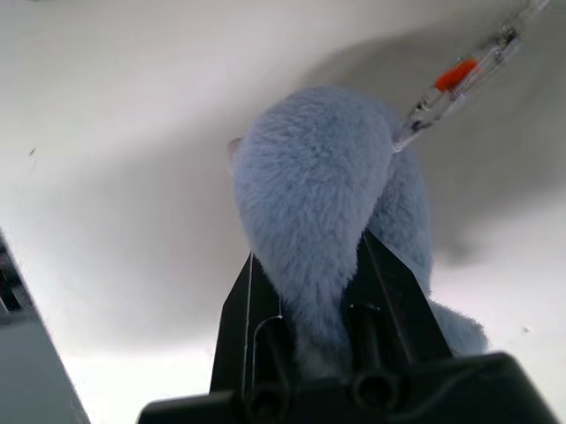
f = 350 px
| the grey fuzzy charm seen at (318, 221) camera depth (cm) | 6.5 |
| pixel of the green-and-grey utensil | not visible |
